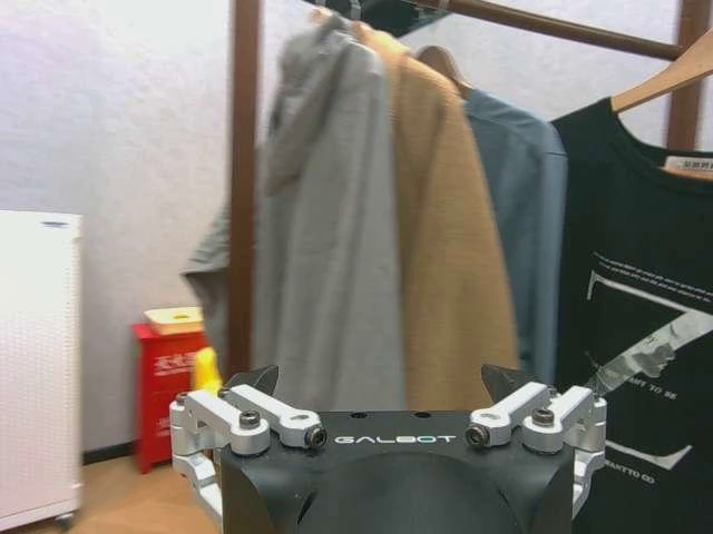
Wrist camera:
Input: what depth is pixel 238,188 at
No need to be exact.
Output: 54 cm.
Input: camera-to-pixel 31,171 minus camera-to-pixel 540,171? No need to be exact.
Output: 118 cm.
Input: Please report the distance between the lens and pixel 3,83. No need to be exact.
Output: 156 cm.
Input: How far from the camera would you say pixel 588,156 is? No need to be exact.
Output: 47 cm.
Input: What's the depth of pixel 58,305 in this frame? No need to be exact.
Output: 142 cm.
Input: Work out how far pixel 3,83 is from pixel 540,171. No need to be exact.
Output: 192 cm.
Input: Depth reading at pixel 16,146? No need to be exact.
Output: 160 cm.
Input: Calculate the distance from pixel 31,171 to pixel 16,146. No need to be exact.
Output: 10 cm.
